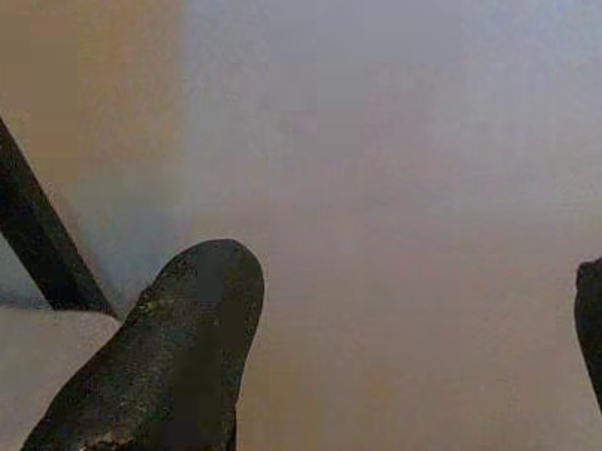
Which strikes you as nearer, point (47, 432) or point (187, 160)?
point (47, 432)

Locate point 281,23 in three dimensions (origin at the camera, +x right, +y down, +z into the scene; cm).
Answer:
(-1.0, -10.3, 31.6)

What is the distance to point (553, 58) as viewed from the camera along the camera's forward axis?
1.095 feet

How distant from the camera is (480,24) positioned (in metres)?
0.320

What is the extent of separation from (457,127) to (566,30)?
80 mm

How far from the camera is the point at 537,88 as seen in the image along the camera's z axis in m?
0.344

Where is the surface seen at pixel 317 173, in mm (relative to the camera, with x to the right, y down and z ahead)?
(10, -31, 374)

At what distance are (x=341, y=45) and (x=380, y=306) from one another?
20.3cm

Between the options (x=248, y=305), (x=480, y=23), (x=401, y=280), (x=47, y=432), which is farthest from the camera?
(x=401, y=280)

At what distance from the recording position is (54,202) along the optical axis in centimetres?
37.4

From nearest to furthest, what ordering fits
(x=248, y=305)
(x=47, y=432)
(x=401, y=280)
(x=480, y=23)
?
(x=47, y=432) < (x=248, y=305) < (x=480, y=23) < (x=401, y=280)

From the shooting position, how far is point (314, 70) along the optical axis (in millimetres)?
333

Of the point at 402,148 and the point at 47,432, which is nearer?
the point at 47,432

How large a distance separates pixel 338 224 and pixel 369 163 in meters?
0.050

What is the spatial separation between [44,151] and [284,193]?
135 millimetres

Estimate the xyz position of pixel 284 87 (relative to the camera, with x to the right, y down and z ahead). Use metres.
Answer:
(-0.009, -0.075, 0.338)

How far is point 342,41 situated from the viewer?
1.059ft

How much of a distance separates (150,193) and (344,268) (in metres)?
0.137

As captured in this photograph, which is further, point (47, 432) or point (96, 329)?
point (96, 329)

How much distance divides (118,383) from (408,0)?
0.287m

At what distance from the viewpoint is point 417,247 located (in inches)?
16.34

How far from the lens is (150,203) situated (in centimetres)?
37.9

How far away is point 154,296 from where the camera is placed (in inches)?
3.22
